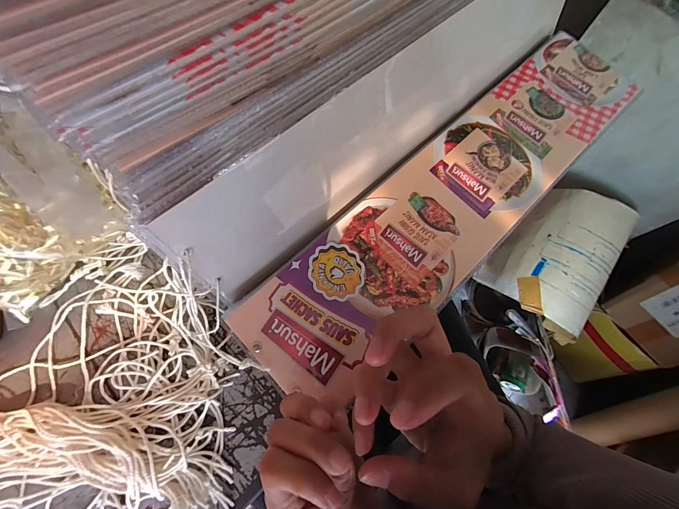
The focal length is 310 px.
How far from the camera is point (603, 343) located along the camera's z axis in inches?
32.23

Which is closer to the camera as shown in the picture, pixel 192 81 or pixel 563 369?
pixel 192 81

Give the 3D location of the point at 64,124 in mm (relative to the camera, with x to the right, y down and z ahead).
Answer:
(-149, -71, 167)

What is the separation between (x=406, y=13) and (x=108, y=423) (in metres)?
0.438

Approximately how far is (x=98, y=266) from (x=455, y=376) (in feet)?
1.136

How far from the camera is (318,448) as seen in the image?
0.495 ft

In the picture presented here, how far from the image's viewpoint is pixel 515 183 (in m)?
0.338

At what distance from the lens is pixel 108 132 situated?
18.4 cm

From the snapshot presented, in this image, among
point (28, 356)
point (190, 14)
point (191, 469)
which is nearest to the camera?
point (190, 14)

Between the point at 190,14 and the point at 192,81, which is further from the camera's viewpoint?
the point at 192,81

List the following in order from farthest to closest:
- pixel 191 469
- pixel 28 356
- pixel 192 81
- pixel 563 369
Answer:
pixel 563 369
pixel 28 356
pixel 191 469
pixel 192 81

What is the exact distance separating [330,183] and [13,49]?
0.209m

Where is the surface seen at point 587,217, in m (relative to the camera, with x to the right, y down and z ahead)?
(0.600, -0.089, 0.746)

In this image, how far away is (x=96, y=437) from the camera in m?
0.249

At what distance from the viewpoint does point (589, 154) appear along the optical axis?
83.2cm

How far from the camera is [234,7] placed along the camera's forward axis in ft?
0.613

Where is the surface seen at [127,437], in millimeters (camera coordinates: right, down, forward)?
(-173, 150, 252)

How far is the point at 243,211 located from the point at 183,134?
0.220 feet

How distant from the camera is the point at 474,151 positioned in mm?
347

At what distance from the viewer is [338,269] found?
0.295 metres

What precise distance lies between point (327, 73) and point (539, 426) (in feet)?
1.248

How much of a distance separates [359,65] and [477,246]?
0.202m

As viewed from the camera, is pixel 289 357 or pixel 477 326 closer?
pixel 289 357
